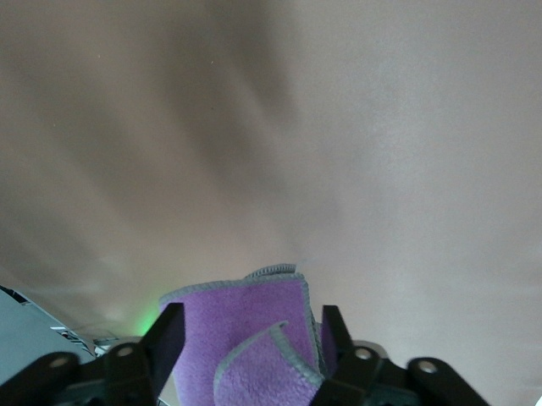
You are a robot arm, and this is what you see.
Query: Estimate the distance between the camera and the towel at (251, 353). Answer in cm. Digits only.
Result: 15.7
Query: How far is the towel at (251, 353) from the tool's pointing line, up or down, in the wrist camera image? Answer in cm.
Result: down 0.8
